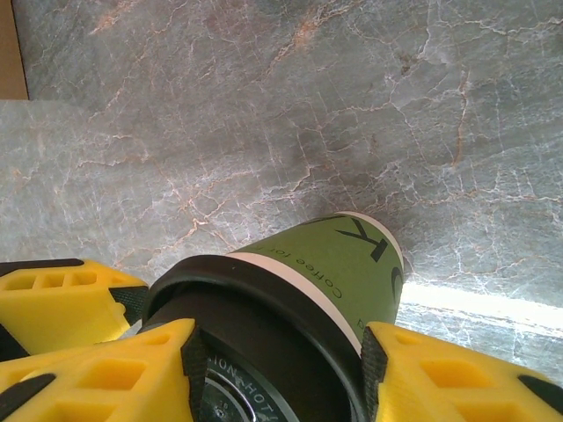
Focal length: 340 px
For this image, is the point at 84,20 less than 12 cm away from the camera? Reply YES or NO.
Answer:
NO
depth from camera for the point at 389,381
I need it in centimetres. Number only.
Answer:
7.2
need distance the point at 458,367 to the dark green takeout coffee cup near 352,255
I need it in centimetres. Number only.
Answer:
7.1
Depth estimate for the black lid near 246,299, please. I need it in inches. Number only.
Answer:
3.9
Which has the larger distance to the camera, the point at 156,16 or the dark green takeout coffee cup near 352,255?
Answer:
point at 156,16
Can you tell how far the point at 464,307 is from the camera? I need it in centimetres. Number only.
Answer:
17.8
